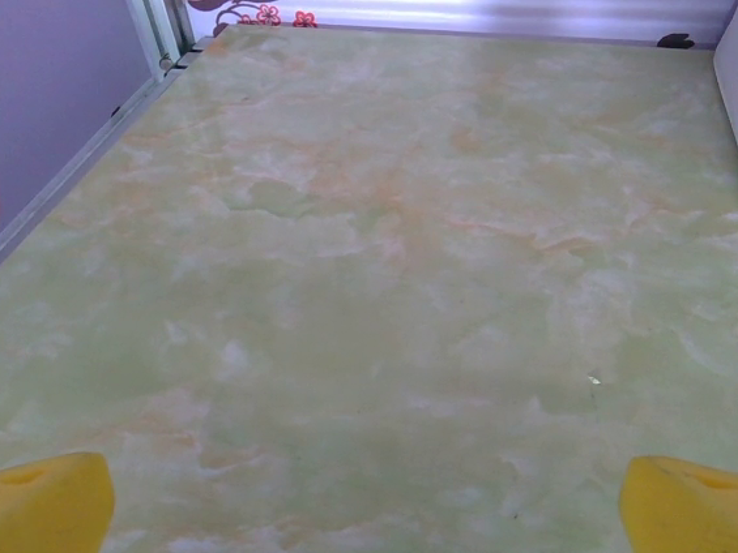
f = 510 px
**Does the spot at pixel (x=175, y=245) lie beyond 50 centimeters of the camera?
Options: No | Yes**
No

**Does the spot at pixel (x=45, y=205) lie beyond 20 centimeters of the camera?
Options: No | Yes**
Yes

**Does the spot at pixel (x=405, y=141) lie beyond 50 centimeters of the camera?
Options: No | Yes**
No

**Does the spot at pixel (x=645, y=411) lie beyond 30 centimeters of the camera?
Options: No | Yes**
No

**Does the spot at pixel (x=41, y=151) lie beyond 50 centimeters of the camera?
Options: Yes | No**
No

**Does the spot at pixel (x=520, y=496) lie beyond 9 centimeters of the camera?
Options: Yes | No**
Yes

